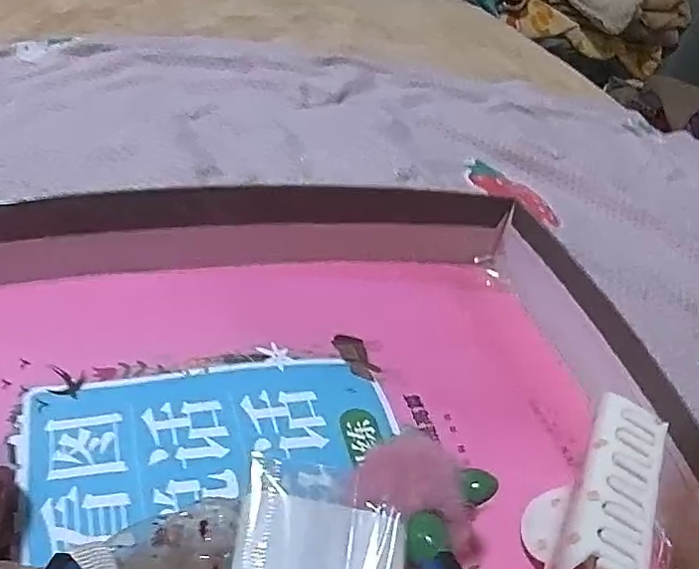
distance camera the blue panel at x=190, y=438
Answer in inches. 7.1 inches
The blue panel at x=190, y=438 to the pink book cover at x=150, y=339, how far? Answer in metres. 0.050 metres
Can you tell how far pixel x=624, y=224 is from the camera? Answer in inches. 15.2 inches
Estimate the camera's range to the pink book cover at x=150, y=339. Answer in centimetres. 21.5 centimetres
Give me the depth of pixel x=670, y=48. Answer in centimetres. 157.0 centimetres
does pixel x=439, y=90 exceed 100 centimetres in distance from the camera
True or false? false
